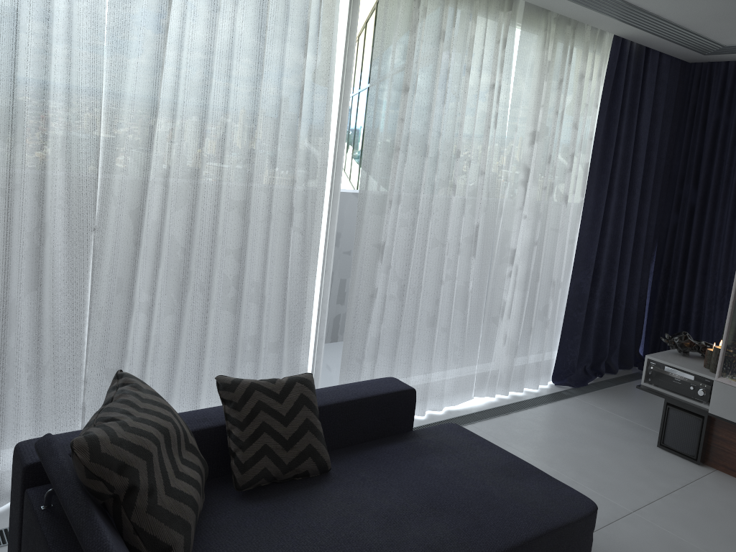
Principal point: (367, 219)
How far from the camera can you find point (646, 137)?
4.87m

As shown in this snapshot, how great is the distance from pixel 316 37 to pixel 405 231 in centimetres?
117

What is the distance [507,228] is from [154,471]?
9.40ft

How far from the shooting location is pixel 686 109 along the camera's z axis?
5.15 metres

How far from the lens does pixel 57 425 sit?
2612mm

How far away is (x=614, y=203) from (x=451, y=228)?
5.83 ft

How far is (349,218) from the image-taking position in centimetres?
358

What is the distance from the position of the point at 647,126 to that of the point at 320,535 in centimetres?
405

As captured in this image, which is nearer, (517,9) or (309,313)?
(309,313)

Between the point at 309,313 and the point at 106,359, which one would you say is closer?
the point at 106,359

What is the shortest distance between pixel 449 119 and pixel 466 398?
1.80 m

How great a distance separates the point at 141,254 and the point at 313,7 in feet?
4.61

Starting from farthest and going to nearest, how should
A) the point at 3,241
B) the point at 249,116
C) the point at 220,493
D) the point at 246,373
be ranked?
the point at 246,373 → the point at 249,116 → the point at 3,241 → the point at 220,493

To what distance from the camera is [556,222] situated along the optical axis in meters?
4.41

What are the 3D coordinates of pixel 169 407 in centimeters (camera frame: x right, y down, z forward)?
(-65, 61, 206)

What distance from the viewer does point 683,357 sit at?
3.95 meters

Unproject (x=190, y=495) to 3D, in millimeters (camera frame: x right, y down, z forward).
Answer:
(-514, 802, 1842)

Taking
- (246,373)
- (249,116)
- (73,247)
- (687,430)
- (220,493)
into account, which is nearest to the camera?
(220,493)

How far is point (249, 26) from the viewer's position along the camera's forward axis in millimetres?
2872

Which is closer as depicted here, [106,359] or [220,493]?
[220,493]

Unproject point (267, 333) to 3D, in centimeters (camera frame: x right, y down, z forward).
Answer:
(-51, 57, 319)

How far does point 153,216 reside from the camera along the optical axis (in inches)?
108

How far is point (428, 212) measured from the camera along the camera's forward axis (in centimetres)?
364
